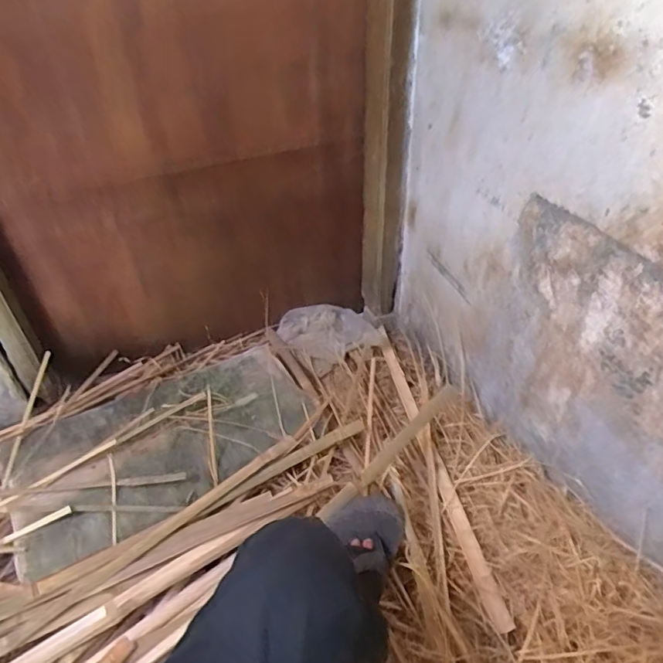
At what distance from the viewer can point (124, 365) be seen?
121.9 centimetres

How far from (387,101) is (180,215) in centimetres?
50.7

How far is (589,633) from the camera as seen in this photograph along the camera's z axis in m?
0.682

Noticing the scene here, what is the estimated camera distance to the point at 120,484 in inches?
35.60

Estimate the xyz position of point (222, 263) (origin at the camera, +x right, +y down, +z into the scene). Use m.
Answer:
(-0.260, -0.164, 1.224)

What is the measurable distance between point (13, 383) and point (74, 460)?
0.789ft

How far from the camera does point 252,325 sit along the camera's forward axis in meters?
1.333

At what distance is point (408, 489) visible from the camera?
3.134 feet

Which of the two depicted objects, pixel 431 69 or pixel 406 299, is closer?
pixel 431 69

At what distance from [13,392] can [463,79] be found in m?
1.053

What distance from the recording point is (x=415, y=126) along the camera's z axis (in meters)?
1.036

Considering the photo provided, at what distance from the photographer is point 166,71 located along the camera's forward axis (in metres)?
0.989

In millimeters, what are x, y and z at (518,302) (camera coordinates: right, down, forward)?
(318, -49, 869)

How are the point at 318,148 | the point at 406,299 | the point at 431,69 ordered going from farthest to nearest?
1. the point at 406,299
2. the point at 318,148
3. the point at 431,69

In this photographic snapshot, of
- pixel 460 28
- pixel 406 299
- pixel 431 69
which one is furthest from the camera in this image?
pixel 406 299

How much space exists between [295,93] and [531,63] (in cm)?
49.8

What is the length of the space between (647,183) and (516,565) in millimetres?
580

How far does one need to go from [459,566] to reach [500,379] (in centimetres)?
34.1

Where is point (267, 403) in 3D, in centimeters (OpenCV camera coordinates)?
(-13.2, 15.0, 106.3)

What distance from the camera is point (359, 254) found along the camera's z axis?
1.334m

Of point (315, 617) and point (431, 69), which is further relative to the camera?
point (431, 69)

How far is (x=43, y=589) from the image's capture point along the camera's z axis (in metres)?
0.803

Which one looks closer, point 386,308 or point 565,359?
point 565,359
